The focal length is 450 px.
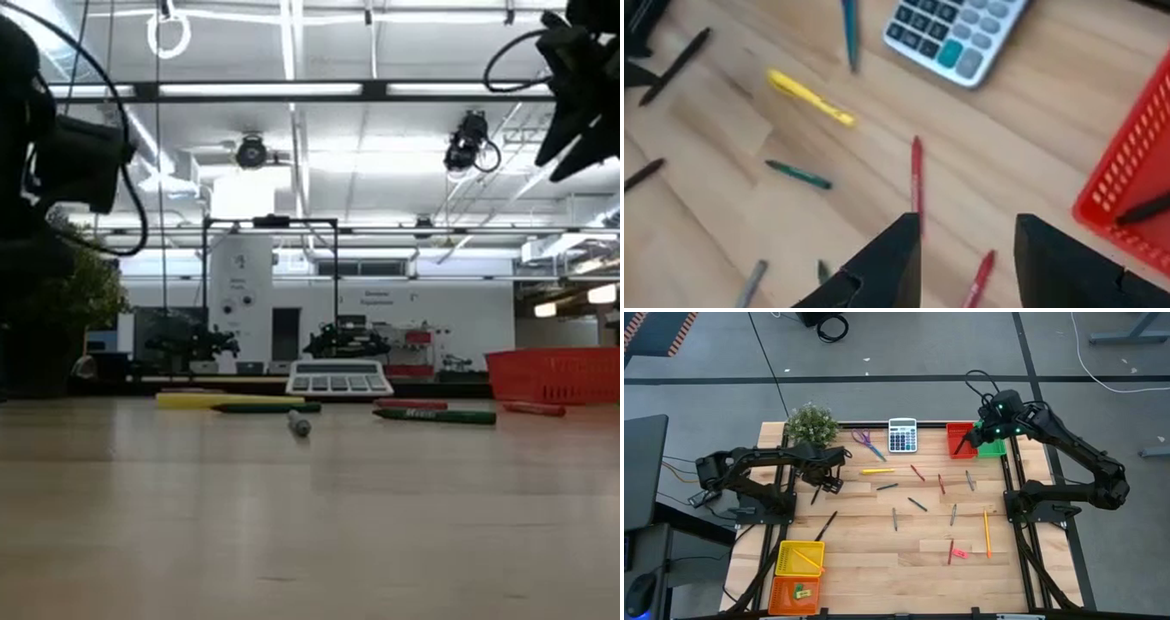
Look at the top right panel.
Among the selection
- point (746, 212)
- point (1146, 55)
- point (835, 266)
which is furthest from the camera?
point (746, 212)

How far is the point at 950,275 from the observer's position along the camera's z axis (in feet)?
1.150

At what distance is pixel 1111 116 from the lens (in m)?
0.317

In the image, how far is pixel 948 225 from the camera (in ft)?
1.185

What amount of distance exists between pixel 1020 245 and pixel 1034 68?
284mm

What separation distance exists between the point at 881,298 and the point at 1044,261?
0.115 ft

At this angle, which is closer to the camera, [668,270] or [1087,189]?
[1087,189]

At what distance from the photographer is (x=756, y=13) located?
551 mm

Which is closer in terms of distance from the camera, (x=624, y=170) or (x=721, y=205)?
(x=721, y=205)

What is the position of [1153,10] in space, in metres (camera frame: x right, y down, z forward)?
(0.191, -0.106, 0.318)

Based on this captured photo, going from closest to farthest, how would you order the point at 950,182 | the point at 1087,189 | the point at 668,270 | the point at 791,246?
the point at 1087,189 < the point at 950,182 < the point at 791,246 < the point at 668,270

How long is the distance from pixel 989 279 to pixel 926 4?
0.241 meters

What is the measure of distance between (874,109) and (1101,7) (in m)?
0.213

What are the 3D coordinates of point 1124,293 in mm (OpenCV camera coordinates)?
(34, 21, 65)

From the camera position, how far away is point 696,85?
57.4cm

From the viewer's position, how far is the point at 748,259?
1.510ft

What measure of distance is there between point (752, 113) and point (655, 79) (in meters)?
0.133

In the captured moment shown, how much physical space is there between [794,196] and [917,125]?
145mm

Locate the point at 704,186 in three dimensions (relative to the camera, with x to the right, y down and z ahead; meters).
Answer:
(-0.213, 0.036, 0.520)

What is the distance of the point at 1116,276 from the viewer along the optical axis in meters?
0.070

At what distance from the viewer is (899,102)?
41.4 cm

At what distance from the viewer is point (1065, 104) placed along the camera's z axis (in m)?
0.336

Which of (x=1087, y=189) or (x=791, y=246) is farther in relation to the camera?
(x=791, y=246)
